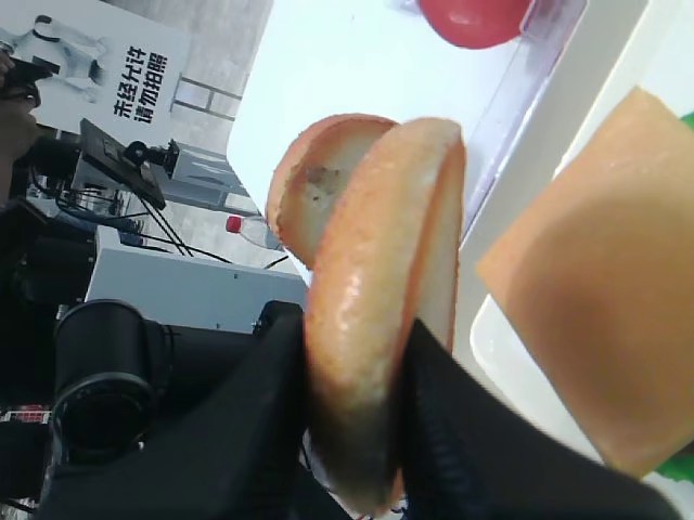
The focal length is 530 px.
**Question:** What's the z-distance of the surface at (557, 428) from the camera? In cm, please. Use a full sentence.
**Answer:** The z-distance from the camera to the surface at (557, 428) is 22.9 cm.

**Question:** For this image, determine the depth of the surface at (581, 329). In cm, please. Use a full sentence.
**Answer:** Seen from the camera, the surface at (581, 329) lies at a depth of 16.7 cm.

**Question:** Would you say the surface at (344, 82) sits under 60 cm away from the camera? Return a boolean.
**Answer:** true

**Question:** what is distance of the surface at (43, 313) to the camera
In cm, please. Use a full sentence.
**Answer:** Measured from the camera, the surface at (43, 313) is 93.1 cm away.

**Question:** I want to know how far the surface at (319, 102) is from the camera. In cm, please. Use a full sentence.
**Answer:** Seen from the camera, the surface at (319, 102) lies at a depth of 47.6 cm.

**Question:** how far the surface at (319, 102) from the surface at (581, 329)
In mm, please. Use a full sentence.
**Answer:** Going straight from the surface at (319, 102) to the surface at (581, 329) covers 360 mm.

